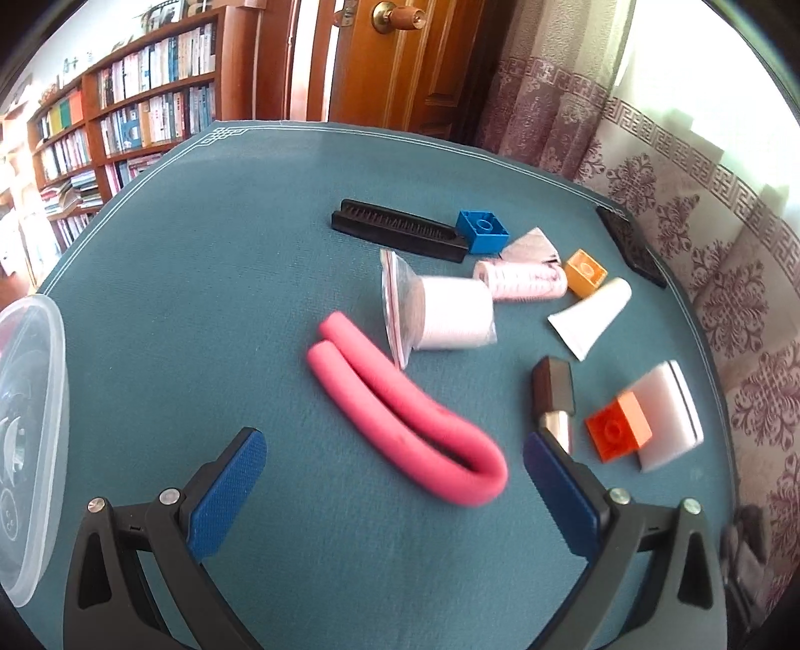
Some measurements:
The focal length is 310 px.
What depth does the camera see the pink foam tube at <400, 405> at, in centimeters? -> 13.7
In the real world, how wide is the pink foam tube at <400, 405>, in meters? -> 0.034
